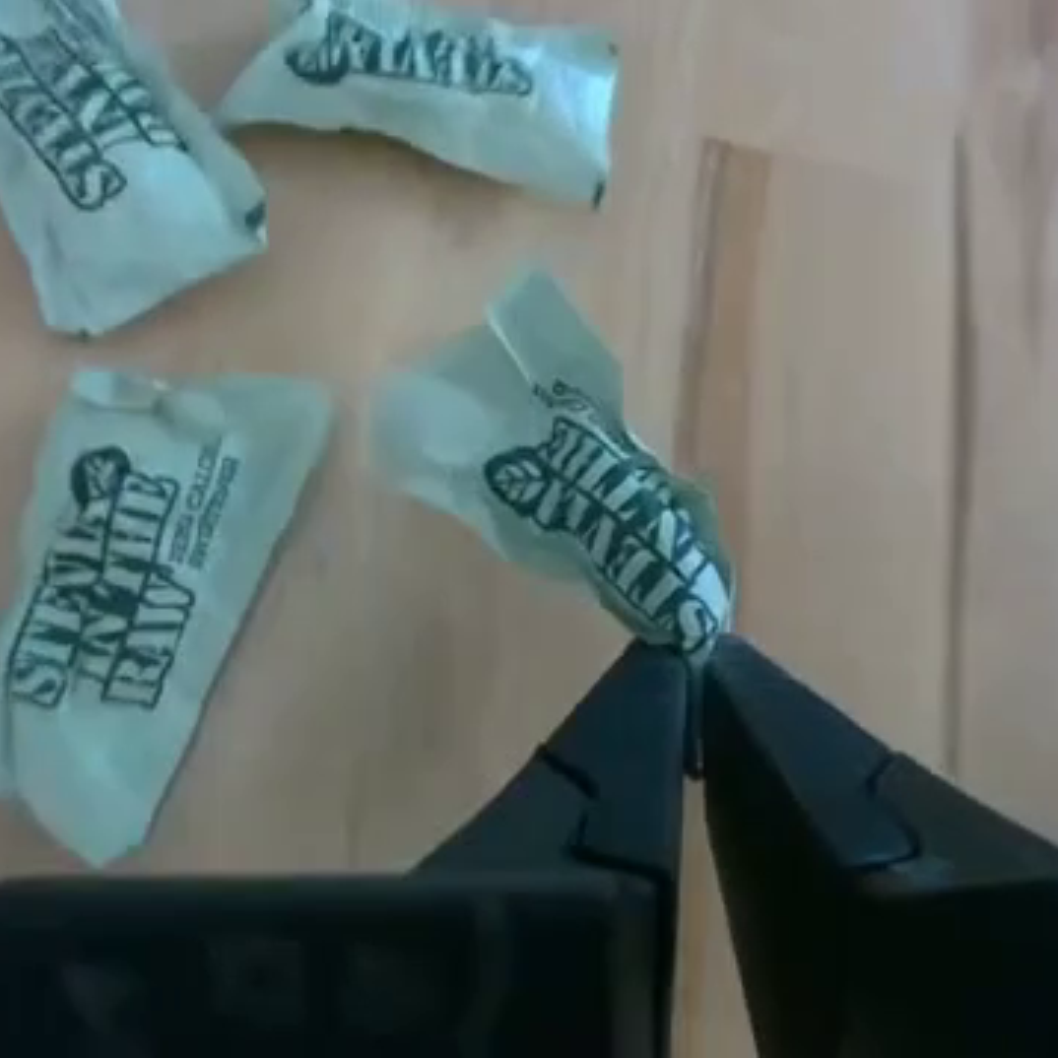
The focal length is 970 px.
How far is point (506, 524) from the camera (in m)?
0.11
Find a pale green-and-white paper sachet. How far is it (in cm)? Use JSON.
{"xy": [54, 716], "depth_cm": 10.5}
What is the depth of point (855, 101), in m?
0.15
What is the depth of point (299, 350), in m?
0.13
